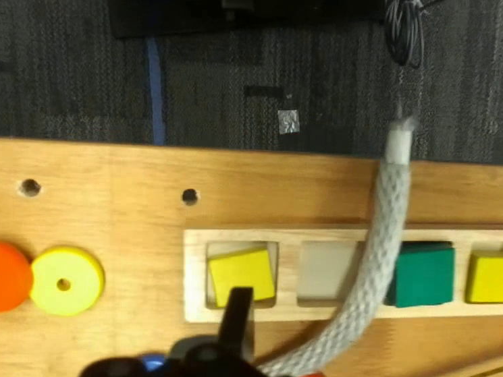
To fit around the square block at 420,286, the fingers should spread 34 mm.
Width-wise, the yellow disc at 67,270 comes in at 34 mm.
